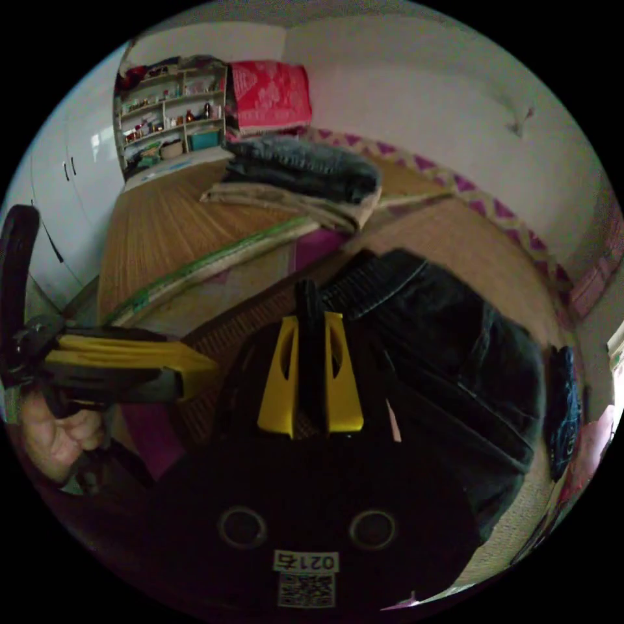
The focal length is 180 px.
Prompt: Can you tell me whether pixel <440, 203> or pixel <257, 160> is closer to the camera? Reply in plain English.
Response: Comparing pixel <440, 203> with pixel <257, 160>, the nearer to the camera is pixel <257, 160>.

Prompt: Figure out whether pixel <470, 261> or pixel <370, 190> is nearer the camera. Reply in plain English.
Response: In this photo, of pixel <370, 190> and pixel <470, 261>, the one closer to the camera is pixel <370, 190>.

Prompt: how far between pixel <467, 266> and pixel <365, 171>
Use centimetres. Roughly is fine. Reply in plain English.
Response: The distance separating pixel <467, 266> and pixel <365, 171> is roughly 40 cm.

